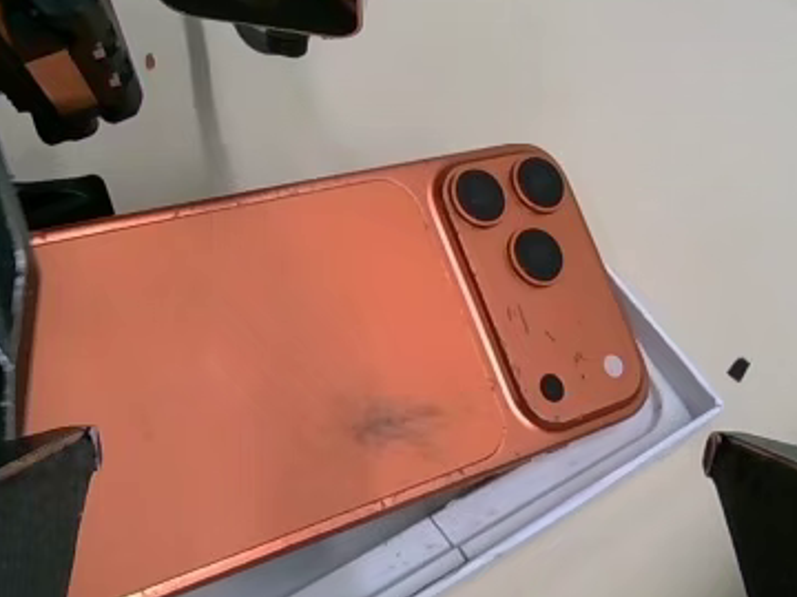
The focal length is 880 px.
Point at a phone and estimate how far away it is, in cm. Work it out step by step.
Location: (299, 359)
Edge pixels: (240, 195), (363, 521)
Apparent size = √((363 − 240)² + (521 − 195)²) = 348 px
Physical size ≈ 7.6 cm
Distance = focal length × physical size / apparent size = 880 × 7.6 / 348 = 19.2 cm
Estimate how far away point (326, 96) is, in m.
0.293
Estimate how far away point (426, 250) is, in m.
0.209
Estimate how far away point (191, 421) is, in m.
0.181
